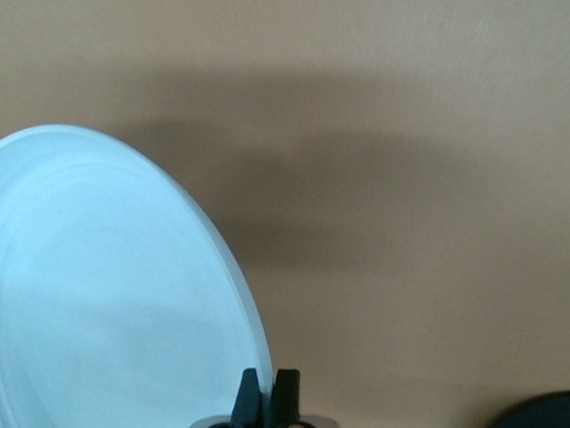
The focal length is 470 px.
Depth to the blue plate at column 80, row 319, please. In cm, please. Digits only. 21.4
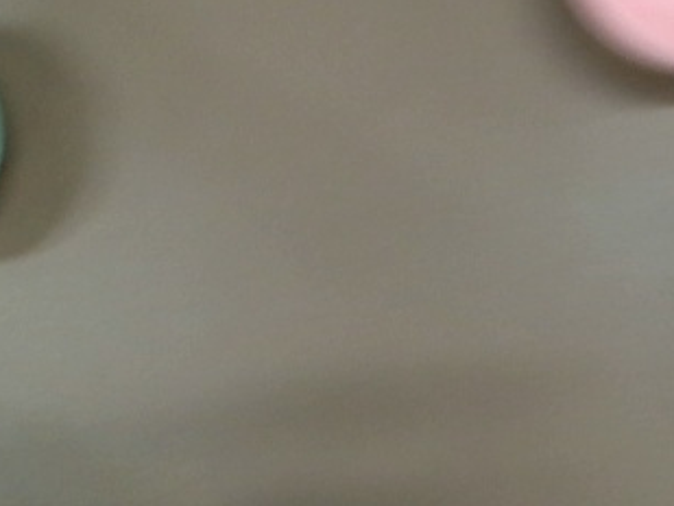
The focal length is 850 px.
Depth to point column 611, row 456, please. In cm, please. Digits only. 40.6
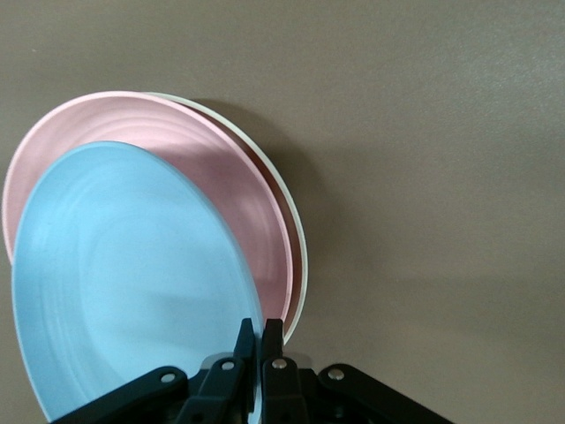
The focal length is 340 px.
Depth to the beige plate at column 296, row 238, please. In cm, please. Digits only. 20.3
